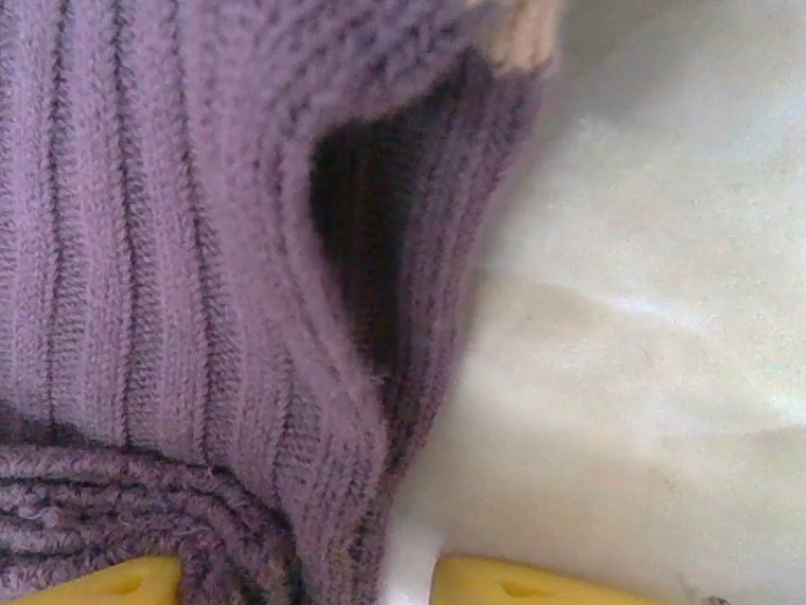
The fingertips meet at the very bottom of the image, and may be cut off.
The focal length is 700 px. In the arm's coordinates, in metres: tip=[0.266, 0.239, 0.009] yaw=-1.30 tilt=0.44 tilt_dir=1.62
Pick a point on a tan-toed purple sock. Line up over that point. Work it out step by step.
Tan-toed purple sock: at (124, 208)
Spot straight below the gripper: (339, 581)
Gap right in the picture ~ -0.022 m
Gap up in the picture ~ 0.050 m
Picture right, in the arm's axes = (cos(yaw), sin(yaw)) = (cos(-1.30), sin(-1.30)) = (0.267, -0.964)
Picture up, in the arm's axes = (-sin(yaw), cos(yaw)) = (0.964, 0.267)
Move = gap right * picture right + gap up * picture up = -0.022 * (0.267, -0.964) + 0.050 * (0.964, 0.267) = (0.042, 0.035) m
Goal = tip + move = (0.266, 0.239) + (0.042, 0.035) = (0.308, 0.274) m
Distance to move = sqrt(0.042**2 + 0.035**2) = 0.055 m
Lined up to begin with (within 0.02 m)? 0.055 >= 0.02, so no
